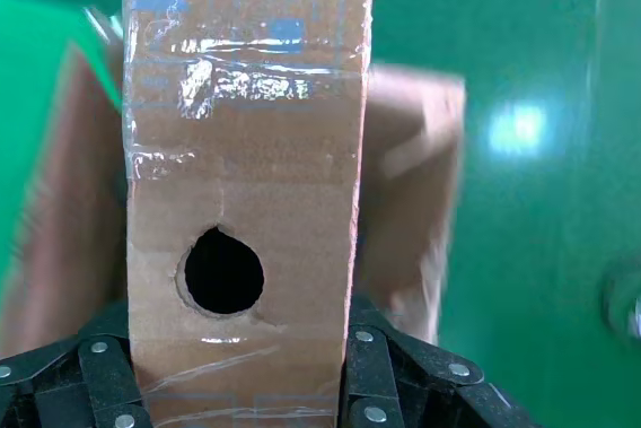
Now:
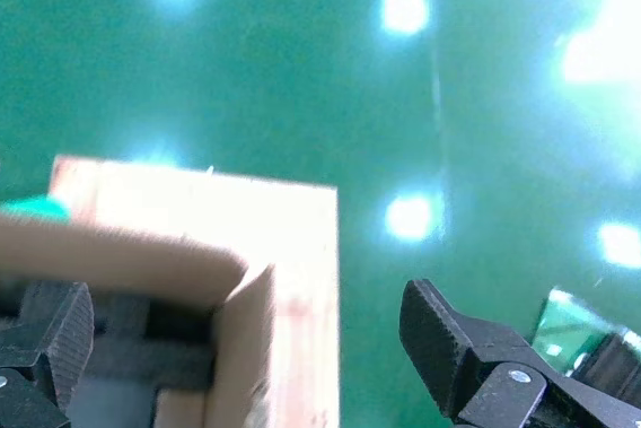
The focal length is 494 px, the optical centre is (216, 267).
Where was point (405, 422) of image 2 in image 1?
[538, 319]
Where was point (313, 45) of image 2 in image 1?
out of view
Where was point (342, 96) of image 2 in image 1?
out of view
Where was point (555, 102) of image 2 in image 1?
out of view
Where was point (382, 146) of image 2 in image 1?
[570, 37]
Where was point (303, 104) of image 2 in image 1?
out of view
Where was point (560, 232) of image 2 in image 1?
out of view
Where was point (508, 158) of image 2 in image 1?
out of view
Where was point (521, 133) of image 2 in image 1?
out of view
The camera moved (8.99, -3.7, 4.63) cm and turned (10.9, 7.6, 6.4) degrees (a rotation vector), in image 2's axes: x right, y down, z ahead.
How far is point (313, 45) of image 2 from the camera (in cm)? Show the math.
Same point in image 1: out of view, so can't triangulate
Depth by eye ≈ 55.5 cm
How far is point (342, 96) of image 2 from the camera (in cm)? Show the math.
Same point in image 1: out of view, so can't triangulate
Depth by eye ≈ 54.8 cm
